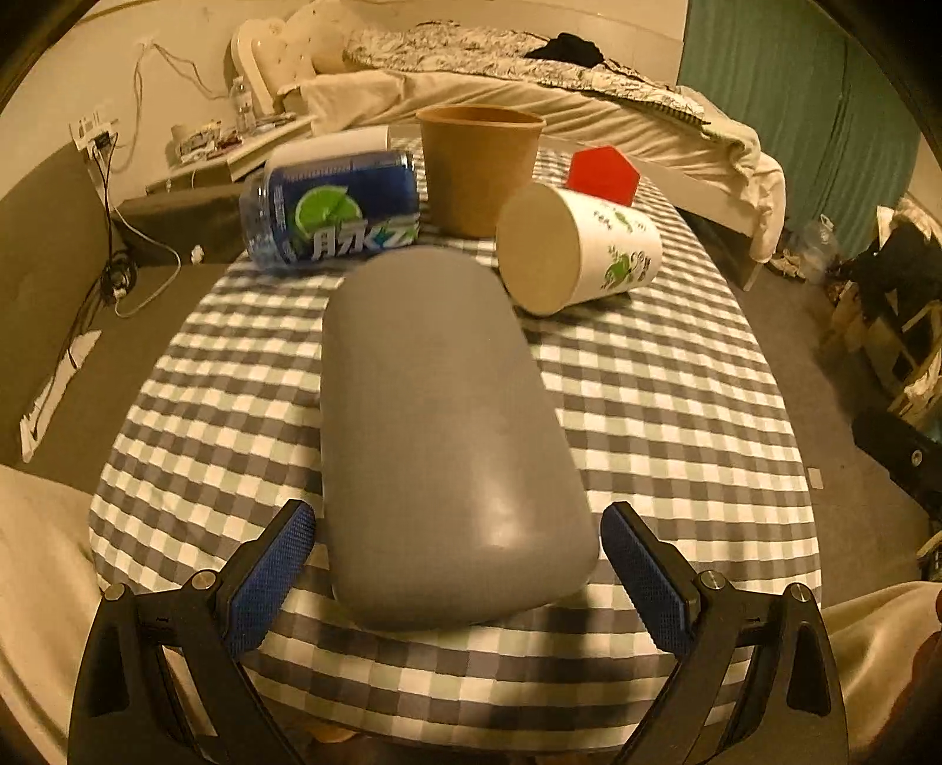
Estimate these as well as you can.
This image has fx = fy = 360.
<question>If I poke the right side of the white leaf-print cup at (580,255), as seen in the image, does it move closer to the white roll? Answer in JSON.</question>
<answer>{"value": "yes"}</answer>
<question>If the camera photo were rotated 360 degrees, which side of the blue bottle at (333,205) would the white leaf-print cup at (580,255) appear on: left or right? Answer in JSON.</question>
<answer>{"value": "right"}</answer>
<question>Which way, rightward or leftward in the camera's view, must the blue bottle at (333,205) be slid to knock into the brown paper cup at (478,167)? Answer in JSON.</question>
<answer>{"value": "rightward"}</answer>
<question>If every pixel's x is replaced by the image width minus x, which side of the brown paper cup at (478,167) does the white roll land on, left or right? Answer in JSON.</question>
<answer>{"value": "right"}</answer>
